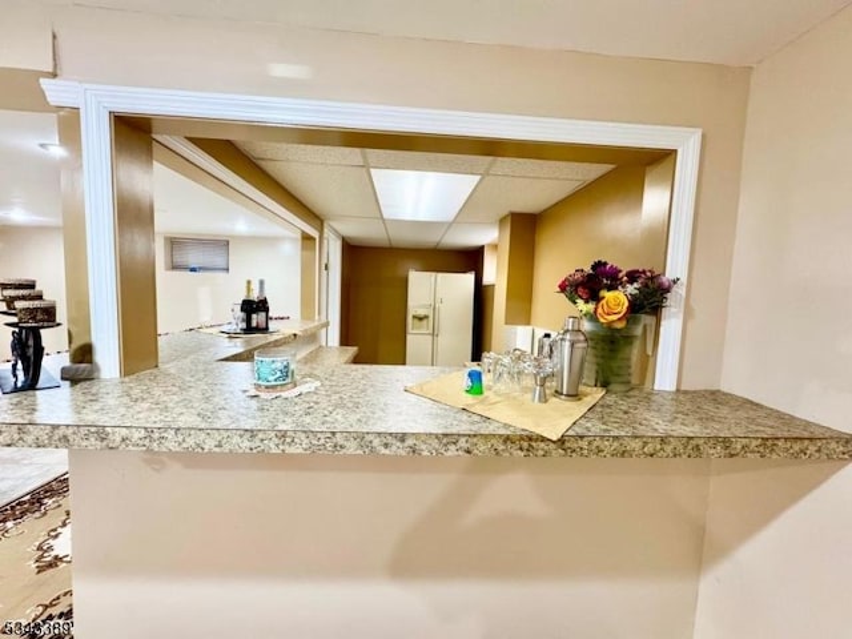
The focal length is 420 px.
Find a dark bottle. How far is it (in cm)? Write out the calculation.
Pixel: (261, 306)
Opposite edges: (261, 280), (262, 329)
Size in pixels = √((262 − 261)² + (329 − 280)²) = 49 px
Actual size ≈ 29.8 cm
Depth = focal length × actual size ÷ size in pixels = 420 × 29.8 ÷ 49 = 255.4 cm
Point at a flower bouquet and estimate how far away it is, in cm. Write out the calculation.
Pixel: (614, 316)
Opposite edges: (605, 386), (619, 268)
Size in pixels = √((619 − 605)² + (386 − 268)²) = 119 px
Actual size ≈ 37.0 cm
Depth = focal length × actual size ÷ size in pixels = 420 × 37.0 ÷ 119 = 130.6 cm
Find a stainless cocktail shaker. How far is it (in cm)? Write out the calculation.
Pixel: (569, 358)
Opposite edges: (566, 398), (571, 317)
Size in pixels = √((571 − 566)² + (398 − 317)²) = 81 px
Actual size ≈ 23.5 cm
Depth = focal length × actual size ÷ size in pixels = 420 × 23.5 ÷ 81 = 121.9 cm
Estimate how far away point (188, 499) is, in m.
1.332
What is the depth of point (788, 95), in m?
1.167
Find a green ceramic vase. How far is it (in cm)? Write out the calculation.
Pixel: (611, 354)
Opposite edges: (606, 388), (627, 318)
Size in pixels = √((627 − 606)² + (388 − 318)²) = 73 px
Actual size ≈ 22.8 cm
Depth = focal length × actual size ÷ size in pixels = 420 × 22.8 ÷ 73 = 131.2 cm
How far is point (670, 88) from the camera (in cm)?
127.7
